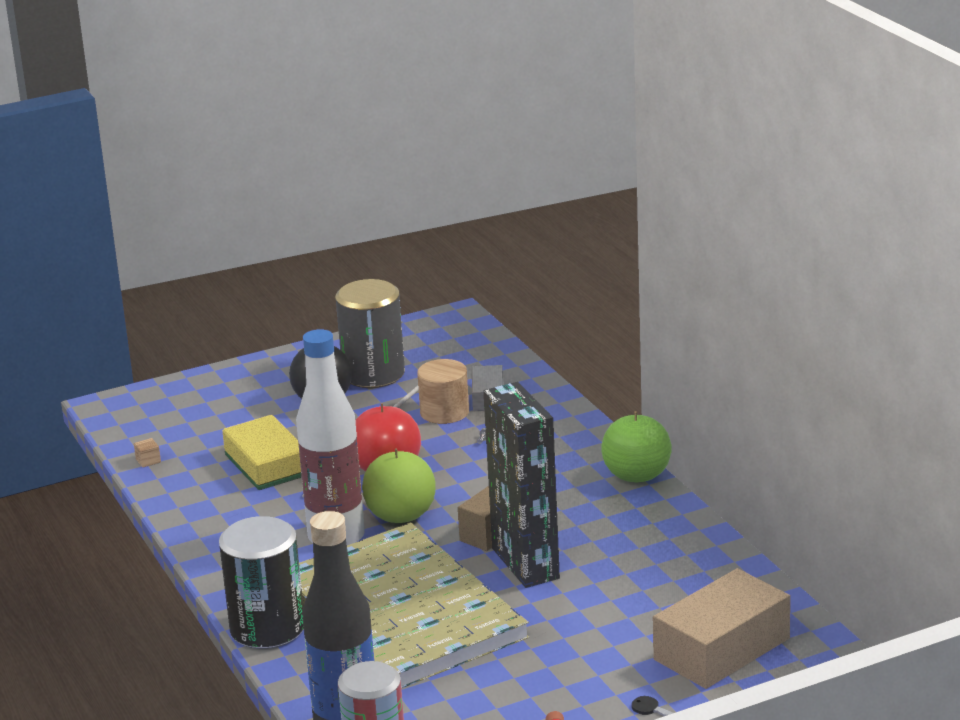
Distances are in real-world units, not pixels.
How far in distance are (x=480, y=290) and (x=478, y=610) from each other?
8.105ft

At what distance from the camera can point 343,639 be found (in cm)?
201.7

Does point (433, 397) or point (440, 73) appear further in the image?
point (440, 73)

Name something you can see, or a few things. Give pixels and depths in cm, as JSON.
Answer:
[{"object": "key", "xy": [648, 706], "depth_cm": 211.3}]

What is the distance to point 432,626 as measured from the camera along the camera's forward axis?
222.1cm

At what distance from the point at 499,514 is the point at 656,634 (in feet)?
0.786

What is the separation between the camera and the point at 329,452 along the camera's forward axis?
2.338m

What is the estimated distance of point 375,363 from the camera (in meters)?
2.680

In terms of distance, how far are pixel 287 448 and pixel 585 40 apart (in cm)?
255.7

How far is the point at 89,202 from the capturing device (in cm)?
387.9

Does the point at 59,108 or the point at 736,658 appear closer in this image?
the point at 736,658

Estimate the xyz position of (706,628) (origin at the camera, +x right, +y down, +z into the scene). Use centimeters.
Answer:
(21.0, 24.9, 213.8)

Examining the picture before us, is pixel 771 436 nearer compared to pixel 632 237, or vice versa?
pixel 771 436

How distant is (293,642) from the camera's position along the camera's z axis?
7.352ft

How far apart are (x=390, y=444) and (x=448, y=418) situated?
0.501 feet

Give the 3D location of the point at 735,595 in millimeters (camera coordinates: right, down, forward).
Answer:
(242, 223, 2184)

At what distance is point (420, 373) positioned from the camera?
2.608 metres

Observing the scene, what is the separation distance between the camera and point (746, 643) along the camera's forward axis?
2157mm
